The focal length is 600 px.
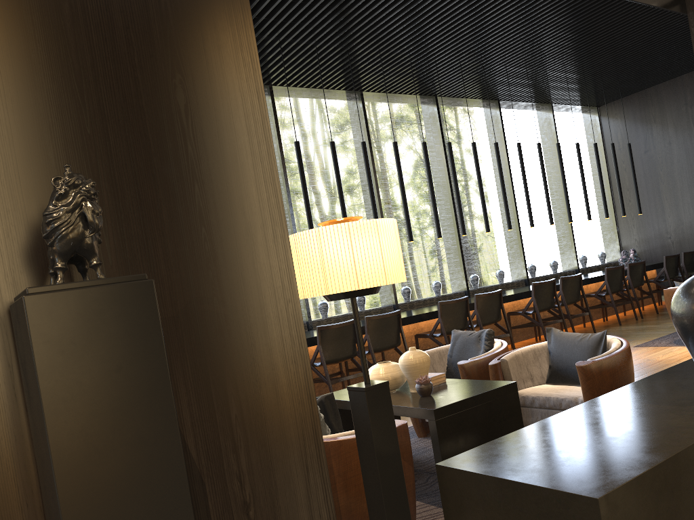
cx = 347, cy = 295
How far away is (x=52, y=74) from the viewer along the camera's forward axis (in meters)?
1.42

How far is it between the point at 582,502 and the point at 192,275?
1.14m

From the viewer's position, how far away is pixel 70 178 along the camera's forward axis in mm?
1165

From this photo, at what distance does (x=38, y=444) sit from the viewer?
1197 mm

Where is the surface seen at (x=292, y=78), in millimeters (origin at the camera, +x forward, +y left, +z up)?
(7760, 706, 2804)

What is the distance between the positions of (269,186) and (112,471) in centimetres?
89

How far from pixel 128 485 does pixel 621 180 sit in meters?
12.6

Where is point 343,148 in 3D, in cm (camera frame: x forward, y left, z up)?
(855, 5, 210)

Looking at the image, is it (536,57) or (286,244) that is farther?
(536,57)

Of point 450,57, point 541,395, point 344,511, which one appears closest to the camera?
point 344,511

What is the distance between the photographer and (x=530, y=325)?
773cm

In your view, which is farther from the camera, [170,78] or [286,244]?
[286,244]

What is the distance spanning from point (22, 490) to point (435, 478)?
242 cm

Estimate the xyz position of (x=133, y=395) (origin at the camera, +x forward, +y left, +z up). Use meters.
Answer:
(1.18, 0.42, -0.20)

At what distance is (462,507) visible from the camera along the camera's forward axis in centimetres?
184

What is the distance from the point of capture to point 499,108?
34.2ft

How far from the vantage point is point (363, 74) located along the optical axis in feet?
26.3

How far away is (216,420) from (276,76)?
6891mm

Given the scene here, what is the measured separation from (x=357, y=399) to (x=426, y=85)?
25.9 feet

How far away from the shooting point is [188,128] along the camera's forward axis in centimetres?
159

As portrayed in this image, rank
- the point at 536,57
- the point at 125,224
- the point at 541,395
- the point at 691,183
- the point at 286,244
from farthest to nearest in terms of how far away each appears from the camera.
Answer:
1. the point at 691,183
2. the point at 536,57
3. the point at 541,395
4. the point at 286,244
5. the point at 125,224

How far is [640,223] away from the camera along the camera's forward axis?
11.8m

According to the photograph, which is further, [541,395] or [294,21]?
[294,21]
